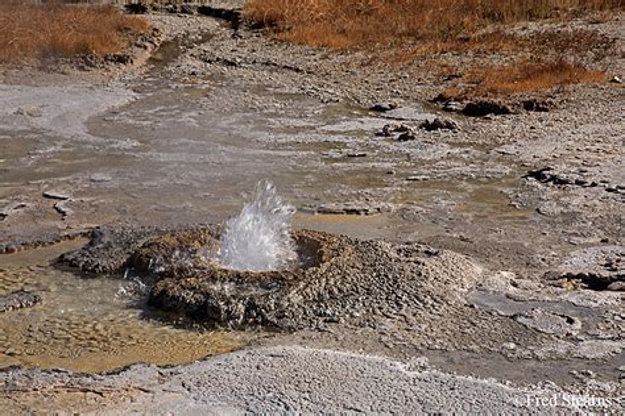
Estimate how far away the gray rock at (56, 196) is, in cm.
735.5
